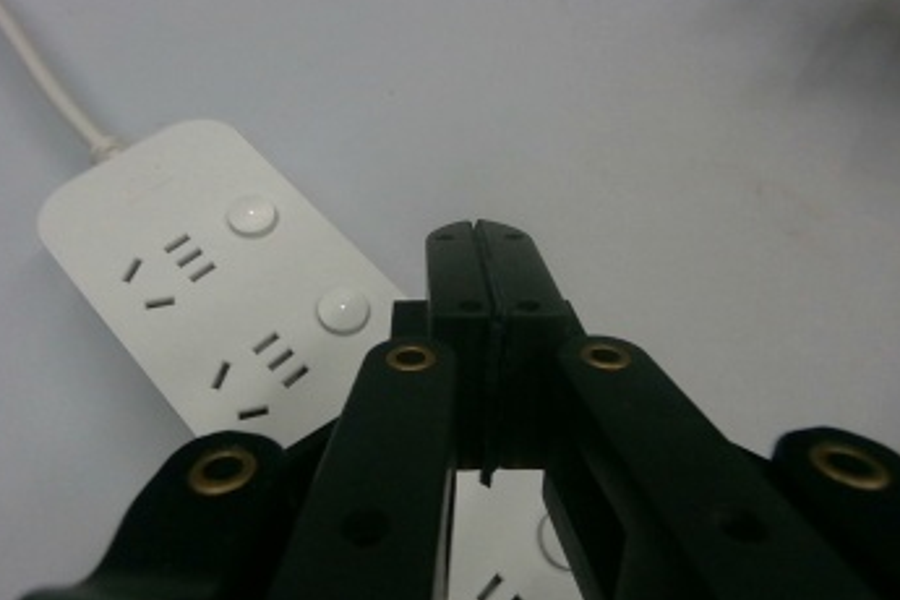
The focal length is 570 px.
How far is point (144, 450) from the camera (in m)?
0.169
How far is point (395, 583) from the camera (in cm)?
4.6
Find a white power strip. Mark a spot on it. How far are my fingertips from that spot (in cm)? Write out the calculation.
Where the fingertips would meet: pixel (483, 305), depth ≈ 11.2 cm
White power strip: pixel (238, 296), depth ≈ 16.1 cm
Ahead = object depth - fingertip depth = 16.1 - 11.2 = 4.9 cm
Right of the fingertips ≈ -6.5 cm
Down from the fingertips ≈ -0.2 cm
Straight-line distance = √(ahead² + right² + down²) = √(4.9² + (-6.5)² + (-0.2)²) = 8.1 cm
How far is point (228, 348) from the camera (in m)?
0.154
